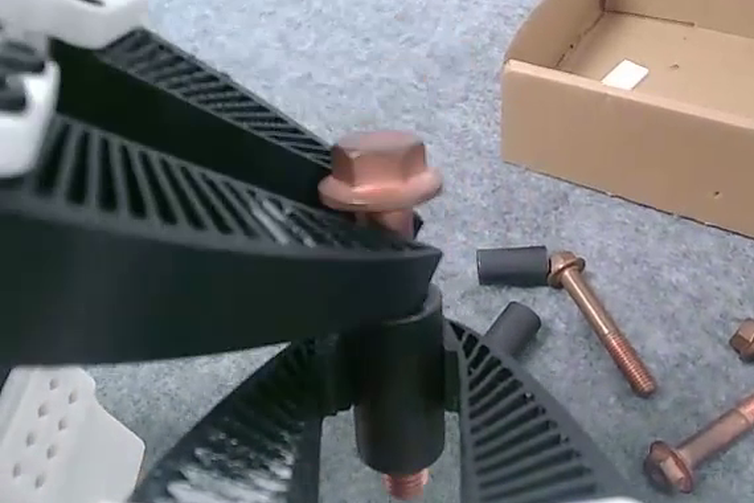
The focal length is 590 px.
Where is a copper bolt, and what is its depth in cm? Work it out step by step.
Position in the image: (565, 266)
Endpoints: (552, 254), (655, 385)
Apparent size = sqrt((655 - 552)^2 + (385 - 254)^2) = 167 px
Real size ≈ 7.4 cm
Distance from the camera = focal length * real size / apparent size = 590 * 7.4 / 167 = 26.1 cm
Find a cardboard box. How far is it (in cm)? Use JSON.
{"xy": [733, 21], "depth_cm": 40.9}
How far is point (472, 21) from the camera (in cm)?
45.3
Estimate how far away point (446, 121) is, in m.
0.381
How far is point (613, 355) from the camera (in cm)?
26.4
